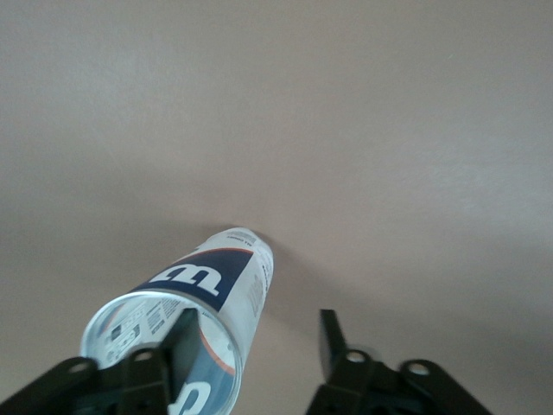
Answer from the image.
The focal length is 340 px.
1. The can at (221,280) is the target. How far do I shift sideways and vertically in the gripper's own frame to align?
Left: 2.0 cm, then up: 2.5 cm.
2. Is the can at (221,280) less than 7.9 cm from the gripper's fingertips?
Yes.
